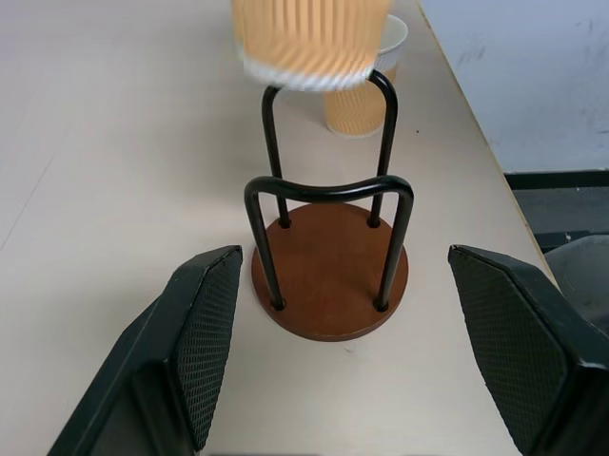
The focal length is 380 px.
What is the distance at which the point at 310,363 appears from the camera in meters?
0.219

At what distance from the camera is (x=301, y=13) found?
0.125m

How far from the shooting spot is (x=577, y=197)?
1.032 metres

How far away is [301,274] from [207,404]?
0.171 m

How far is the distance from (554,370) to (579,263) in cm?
39.9

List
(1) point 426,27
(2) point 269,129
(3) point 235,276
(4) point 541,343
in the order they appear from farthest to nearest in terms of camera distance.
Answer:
(1) point 426,27
(2) point 269,129
(3) point 235,276
(4) point 541,343

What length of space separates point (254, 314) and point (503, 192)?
0.215 meters

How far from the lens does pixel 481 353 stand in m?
0.088

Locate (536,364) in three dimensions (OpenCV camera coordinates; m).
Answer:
(0.041, 0.024, 0.066)

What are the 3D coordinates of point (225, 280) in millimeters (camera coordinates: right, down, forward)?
(-19, 12, 91)

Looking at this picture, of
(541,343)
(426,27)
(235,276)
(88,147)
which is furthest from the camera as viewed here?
(426,27)

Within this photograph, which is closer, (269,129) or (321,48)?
(321,48)

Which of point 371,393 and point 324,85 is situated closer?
point 324,85

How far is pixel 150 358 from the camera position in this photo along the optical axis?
5.9cm

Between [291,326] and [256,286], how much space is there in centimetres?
3.6

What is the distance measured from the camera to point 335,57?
0.446 feet

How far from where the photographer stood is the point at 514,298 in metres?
0.073

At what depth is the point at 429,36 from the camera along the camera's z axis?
43.9cm

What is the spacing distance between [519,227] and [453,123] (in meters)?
0.122

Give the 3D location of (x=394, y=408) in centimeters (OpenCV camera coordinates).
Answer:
(4.9, 9.8, 20.3)

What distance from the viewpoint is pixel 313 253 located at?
0.830 ft

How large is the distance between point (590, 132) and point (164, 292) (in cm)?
117.3

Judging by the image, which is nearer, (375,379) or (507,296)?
(507,296)
